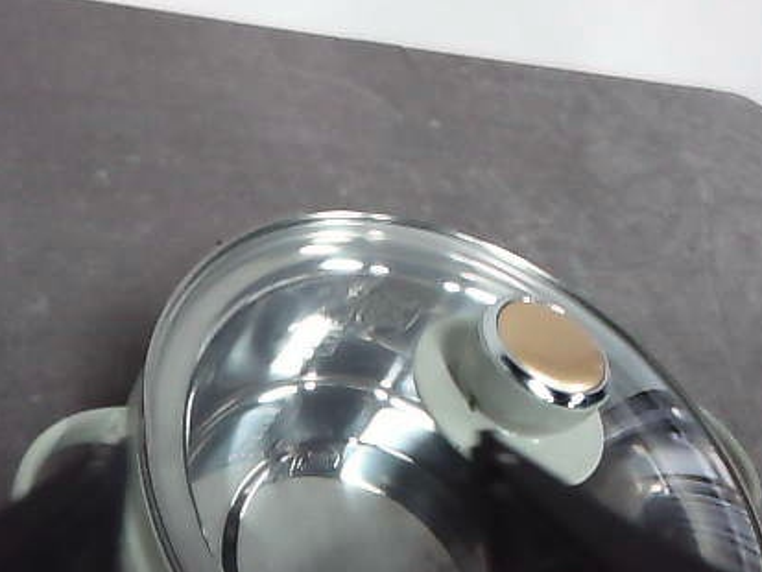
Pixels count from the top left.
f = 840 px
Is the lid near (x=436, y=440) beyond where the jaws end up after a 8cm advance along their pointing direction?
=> Yes.
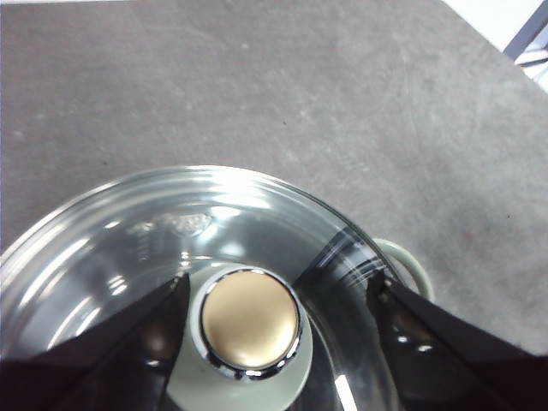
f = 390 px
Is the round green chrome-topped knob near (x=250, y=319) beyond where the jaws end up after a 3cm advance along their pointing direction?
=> No.
